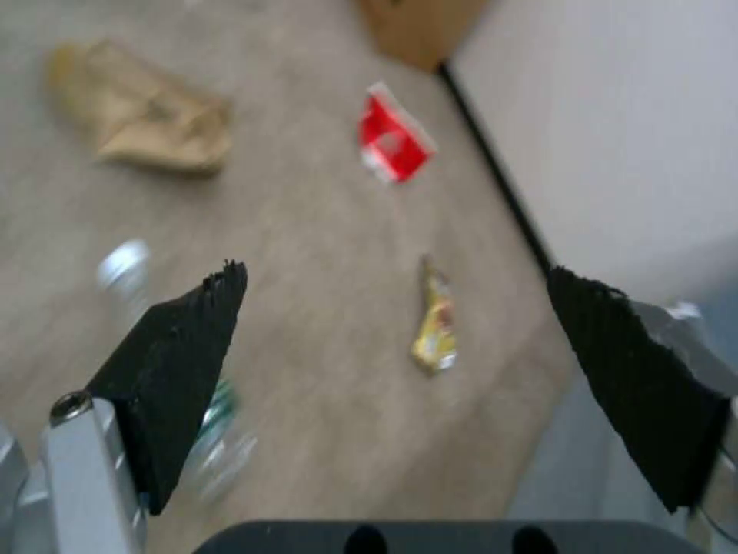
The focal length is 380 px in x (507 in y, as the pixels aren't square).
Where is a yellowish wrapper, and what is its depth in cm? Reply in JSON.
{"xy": [435, 327], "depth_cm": 63.7}
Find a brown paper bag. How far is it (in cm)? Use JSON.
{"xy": [142, 115], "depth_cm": 40.3}
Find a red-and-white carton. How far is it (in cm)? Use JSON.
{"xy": [392, 138], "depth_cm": 75.4}
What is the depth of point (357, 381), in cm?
50.8
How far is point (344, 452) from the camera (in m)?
0.450
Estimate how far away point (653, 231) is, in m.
1.005
